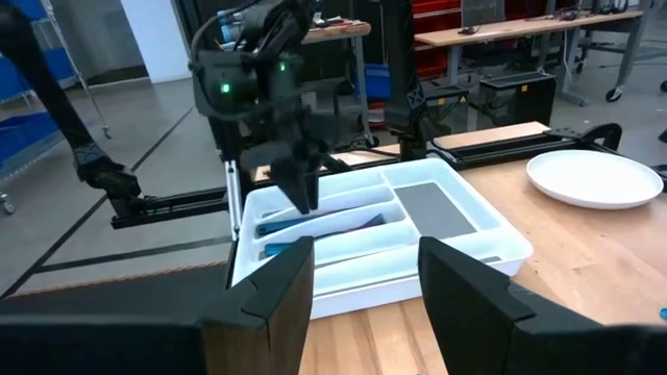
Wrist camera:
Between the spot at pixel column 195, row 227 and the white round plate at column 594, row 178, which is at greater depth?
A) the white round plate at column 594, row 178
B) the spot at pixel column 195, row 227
B)
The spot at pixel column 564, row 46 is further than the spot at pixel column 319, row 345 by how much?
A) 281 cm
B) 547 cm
A)
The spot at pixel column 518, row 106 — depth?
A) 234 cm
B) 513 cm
A)
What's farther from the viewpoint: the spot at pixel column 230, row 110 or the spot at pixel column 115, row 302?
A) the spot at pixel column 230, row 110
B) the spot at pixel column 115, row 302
B)
